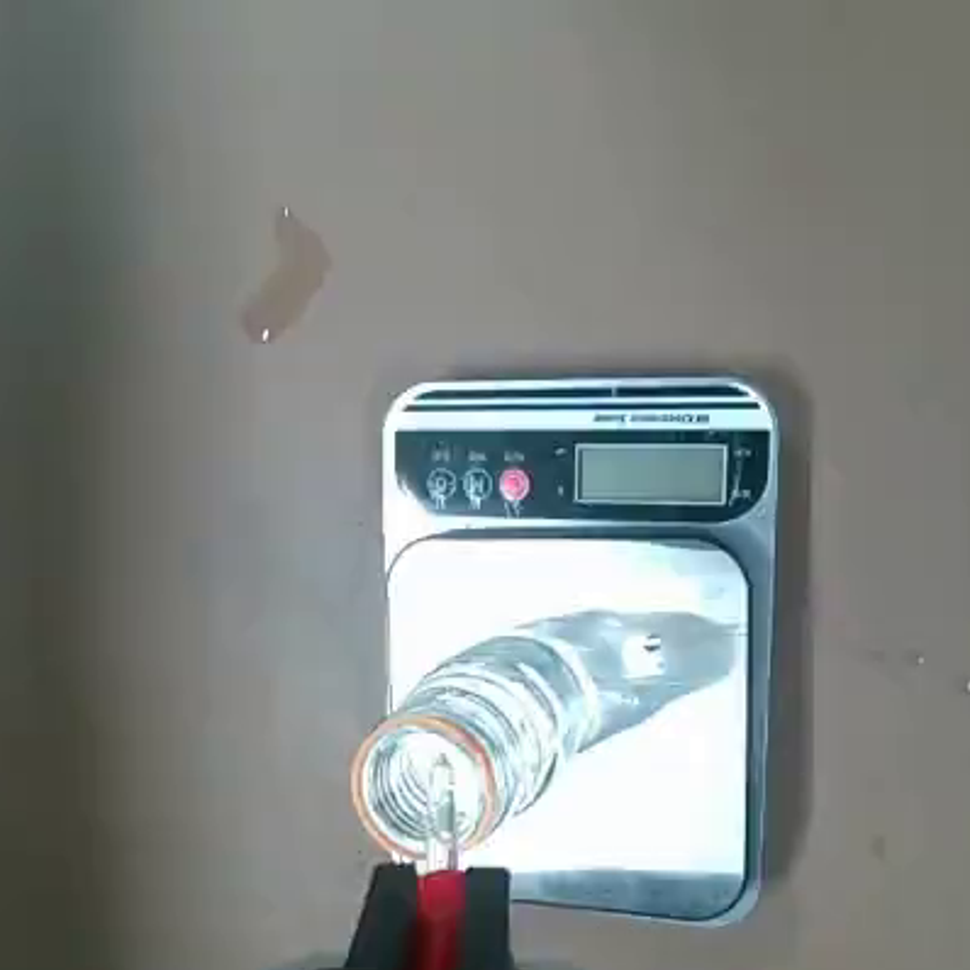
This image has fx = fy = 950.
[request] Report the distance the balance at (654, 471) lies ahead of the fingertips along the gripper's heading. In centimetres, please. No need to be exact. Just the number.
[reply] 20
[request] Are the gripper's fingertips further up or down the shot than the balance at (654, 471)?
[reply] down
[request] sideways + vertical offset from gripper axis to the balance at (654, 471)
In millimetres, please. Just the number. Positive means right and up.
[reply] [+64, +72]
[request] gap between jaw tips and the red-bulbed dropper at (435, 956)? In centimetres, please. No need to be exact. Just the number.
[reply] 2
